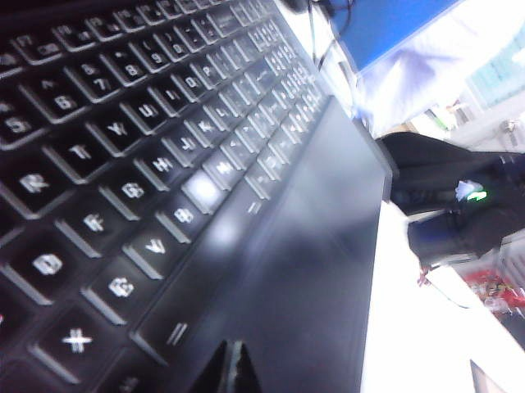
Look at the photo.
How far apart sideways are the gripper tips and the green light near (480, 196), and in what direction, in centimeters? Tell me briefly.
Close to 24.7 centimeters to the right.
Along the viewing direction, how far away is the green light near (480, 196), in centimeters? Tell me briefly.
Depth: 42.7 centimeters.
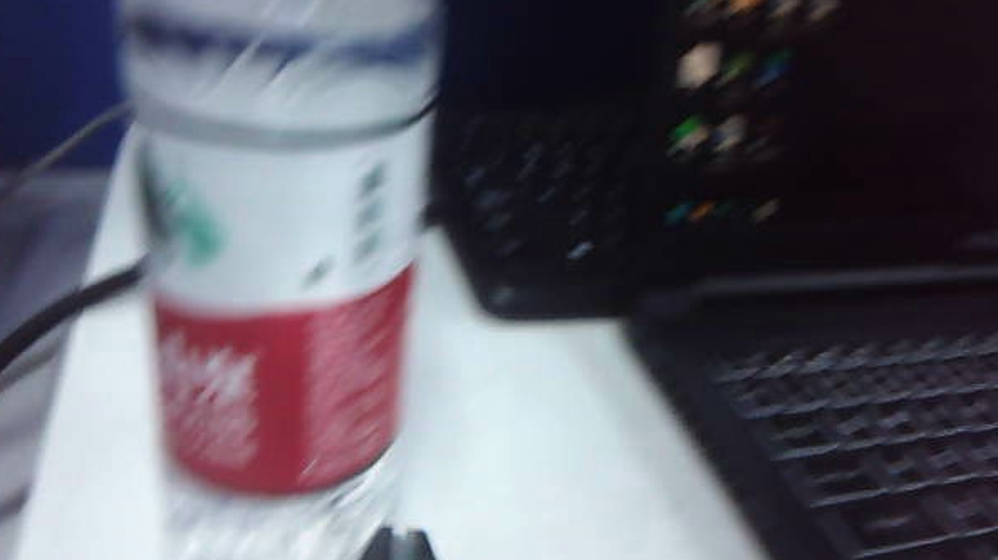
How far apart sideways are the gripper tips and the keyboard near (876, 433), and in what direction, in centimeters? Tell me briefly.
Close to 13.8 centimeters to the right.
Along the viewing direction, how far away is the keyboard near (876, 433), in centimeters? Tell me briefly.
Depth: 24.9 centimeters.
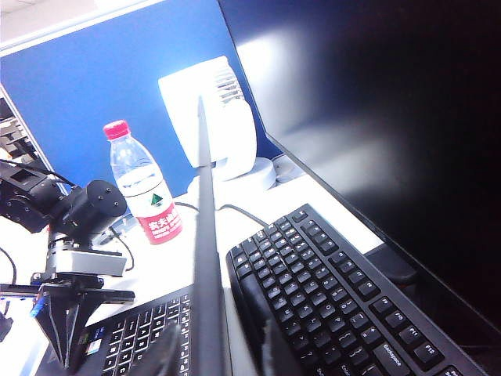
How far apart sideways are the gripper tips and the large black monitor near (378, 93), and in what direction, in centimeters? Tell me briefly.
Close to 6.8 centimeters to the right.
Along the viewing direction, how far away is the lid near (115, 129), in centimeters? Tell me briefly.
Depth: 48.3 centimeters.
